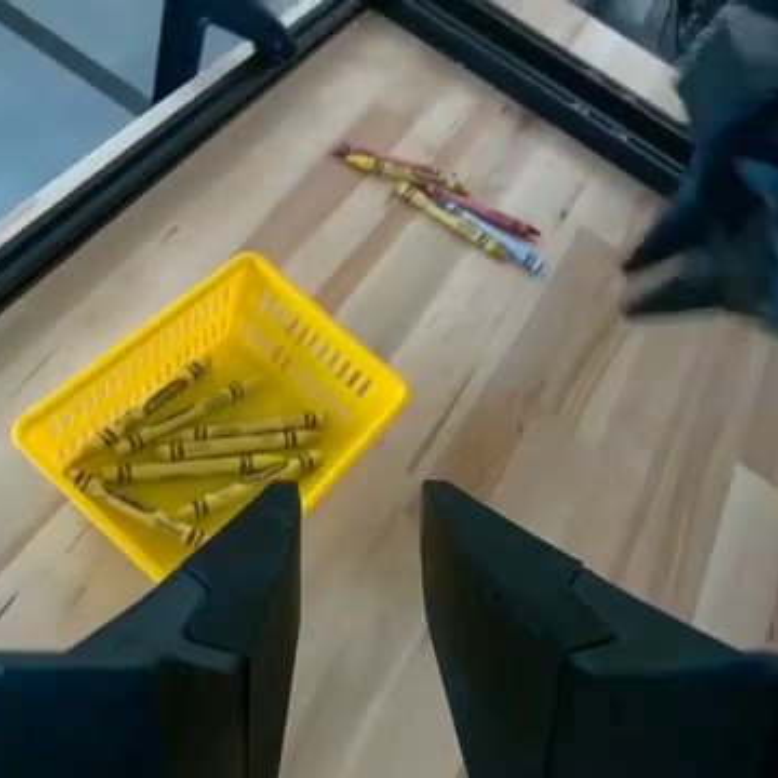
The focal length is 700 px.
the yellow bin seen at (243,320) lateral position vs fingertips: Left 44 mm.
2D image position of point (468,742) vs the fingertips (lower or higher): Lower.
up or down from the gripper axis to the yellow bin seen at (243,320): Down.
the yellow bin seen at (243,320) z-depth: 386 mm.
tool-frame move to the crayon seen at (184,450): Left 70 mm, down 91 mm, forward 224 mm.
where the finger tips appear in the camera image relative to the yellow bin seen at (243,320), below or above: Below.
